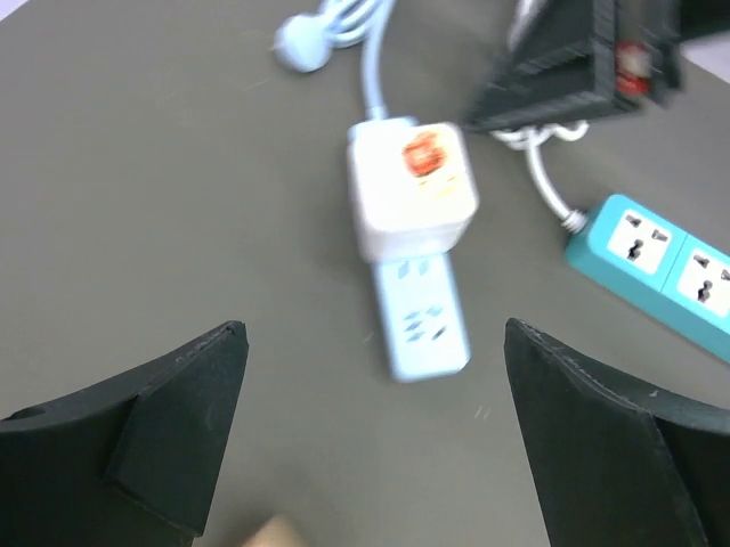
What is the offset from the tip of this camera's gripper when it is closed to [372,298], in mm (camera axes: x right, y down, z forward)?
(0, -3, 149)

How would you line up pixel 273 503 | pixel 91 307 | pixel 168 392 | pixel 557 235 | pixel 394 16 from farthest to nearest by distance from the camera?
1. pixel 394 16
2. pixel 557 235
3. pixel 91 307
4. pixel 273 503
5. pixel 168 392

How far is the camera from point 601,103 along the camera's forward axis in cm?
19.7

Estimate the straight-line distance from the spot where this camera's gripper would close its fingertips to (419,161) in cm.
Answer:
11.5

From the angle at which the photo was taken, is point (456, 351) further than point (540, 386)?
Yes

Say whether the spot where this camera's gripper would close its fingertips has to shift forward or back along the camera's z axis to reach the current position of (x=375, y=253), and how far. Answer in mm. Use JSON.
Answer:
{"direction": "forward", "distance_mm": 112}

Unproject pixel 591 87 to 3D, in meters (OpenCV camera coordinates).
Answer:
(0.099, -0.084, 0.198)

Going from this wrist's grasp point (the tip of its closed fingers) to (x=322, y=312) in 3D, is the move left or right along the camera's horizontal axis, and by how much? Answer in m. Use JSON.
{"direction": "left", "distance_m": 0.033}

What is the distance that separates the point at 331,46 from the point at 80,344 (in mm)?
281

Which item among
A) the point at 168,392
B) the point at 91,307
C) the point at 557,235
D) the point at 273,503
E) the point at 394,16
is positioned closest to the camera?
the point at 168,392

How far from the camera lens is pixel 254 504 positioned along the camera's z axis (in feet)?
0.852

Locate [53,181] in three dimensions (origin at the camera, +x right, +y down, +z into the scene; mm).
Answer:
(-224, -65, 311)

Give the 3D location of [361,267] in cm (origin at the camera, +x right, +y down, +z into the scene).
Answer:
(-0.7, -0.5, 30.4)

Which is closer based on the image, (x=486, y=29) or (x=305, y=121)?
(x=305, y=121)

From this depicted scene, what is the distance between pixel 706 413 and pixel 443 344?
191 millimetres

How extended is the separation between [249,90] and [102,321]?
7.76 inches

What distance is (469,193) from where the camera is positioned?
0.743 feet

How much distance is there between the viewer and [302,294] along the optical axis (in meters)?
0.297

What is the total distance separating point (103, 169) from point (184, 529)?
292mm

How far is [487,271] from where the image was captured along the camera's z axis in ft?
1.008

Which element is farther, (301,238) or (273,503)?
(301,238)

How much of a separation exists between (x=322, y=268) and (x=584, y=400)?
0.744ft

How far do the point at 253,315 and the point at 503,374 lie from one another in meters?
0.167

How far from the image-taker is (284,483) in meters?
0.264

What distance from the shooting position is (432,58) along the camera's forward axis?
356mm

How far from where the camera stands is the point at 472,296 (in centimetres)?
30.2

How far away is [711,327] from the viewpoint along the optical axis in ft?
0.915
